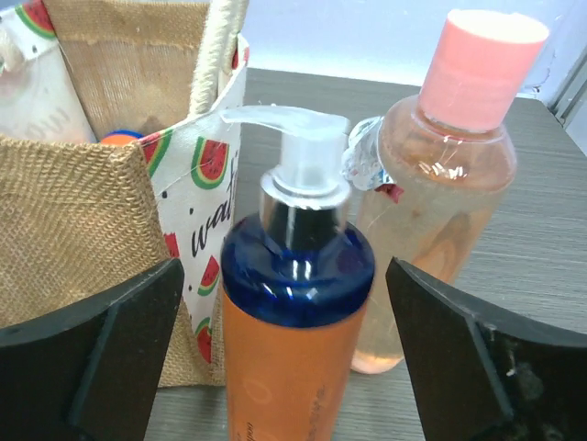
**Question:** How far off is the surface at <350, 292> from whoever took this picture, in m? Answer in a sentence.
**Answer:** Looking through the camera, the surface at <350, 292> is about 0.112 m away.

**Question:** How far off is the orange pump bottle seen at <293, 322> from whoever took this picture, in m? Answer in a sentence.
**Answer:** Looking through the camera, the orange pump bottle seen at <293, 322> is about 0.110 m away.

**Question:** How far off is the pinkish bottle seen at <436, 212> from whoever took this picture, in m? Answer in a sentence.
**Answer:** Looking through the camera, the pinkish bottle seen at <436, 212> is about 0.134 m away.

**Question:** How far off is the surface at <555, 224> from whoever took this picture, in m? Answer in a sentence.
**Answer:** Looking through the camera, the surface at <555, 224> is about 0.350 m away.

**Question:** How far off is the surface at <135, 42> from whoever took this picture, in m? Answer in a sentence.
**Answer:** Looking through the camera, the surface at <135, 42> is about 0.266 m away.

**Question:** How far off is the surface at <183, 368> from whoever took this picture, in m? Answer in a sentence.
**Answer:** Looking through the camera, the surface at <183, 368> is about 0.207 m away.

